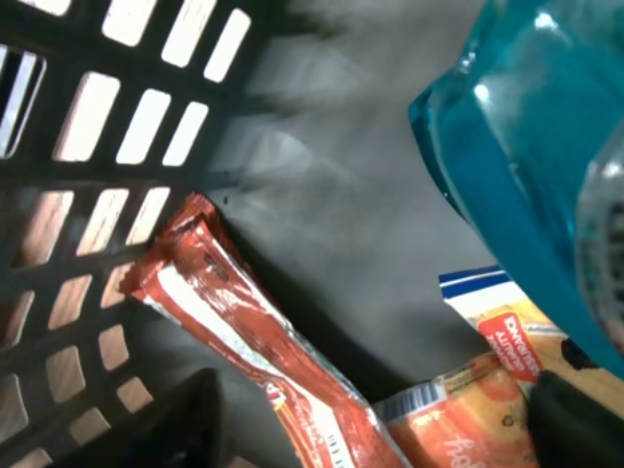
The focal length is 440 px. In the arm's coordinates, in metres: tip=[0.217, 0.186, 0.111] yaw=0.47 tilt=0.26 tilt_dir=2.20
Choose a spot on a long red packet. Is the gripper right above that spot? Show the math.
Long red packet: pixel (250, 336)
Where the gripper would land: (379, 276)
Gap right in the image ≈ -0.049 m
Gap up in the image ≈ -0.019 m
Image right, in the arm's axes = (cos(yaw), sin(yaw)) = (cos(0.47), sin(0.47)) = (0.892, 0.453)
Image up, in the arm's axes = (-sin(yaw), cos(yaw)) = (-0.453, 0.892)
Move = gap right × image right + gap up × image up = -0.049 × (0.892, 0.453) + (-0.019) × (-0.453, 0.892) = (-0.035, -0.039) m
Goal = tip + move = (0.217, 0.186) + (-0.035, -0.039) = (0.182, 0.147) m
Distance to move = √((-0.035)² + (-0.039)²) = 0.052 m
Lined up (within 0.02 m)? 0.052 ≥ 0.02, so no
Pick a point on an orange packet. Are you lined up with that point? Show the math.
Orange packet: pixel (469, 427)
Where the gripper would land: (379, 276)
Gap right in the image ≈ 0.038 m
Gap up in the image ≈ -0.054 m
Image right, in the arm's axes = (cos(yaw), sin(yaw)) = (cos(0.47), sin(0.47)) = (0.892, 0.453)
Image up, in the arm's axes = (-sin(yaw), cos(yaw)) = (-0.453, 0.892)
Move = gap right × image right + gap up × image up = 0.038 × (0.892, 0.453) + (-0.054) × (-0.453, 0.892) = (0.058, -0.031) m
Goal = tip + move = (0.217, 0.186) + (0.058, -0.031) = (0.275, 0.155) m
Distance to move = √(0.058² + (-0.031)²) = 0.066 m
Lined up (within 0.02 m)? 0.066 ≥ 0.02, so no
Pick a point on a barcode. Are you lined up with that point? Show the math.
Barcode: pixel (409, 403)
Where the gripper would land: (379, 276)
Gap right in the image ≈ 0.014 m
Gap up in the image ≈ -0.050 m
Image right, in the arm's axes = (cos(yaw), sin(yaw)) = (cos(0.47), sin(0.47)) = (0.892, 0.453)
Image up, in the arm's axes = (-sin(yaw), cos(yaw)) = (-0.453, 0.892)
Move = gap right × image right + gap up × image up = 0.014 × (0.892, 0.453) + (-0.050) × (-0.453, 0.892) = (0.035, -0.038) m
Goal = tip + move = (0.217, 0.186) + (0.035, -0.038) = (0.252, 0.148) m
Distance to move = √(0.035² + (-0.038)²) = 0.052 m
Lined up (within 0.02 m)? 0.052 ≥ 0.02, so no
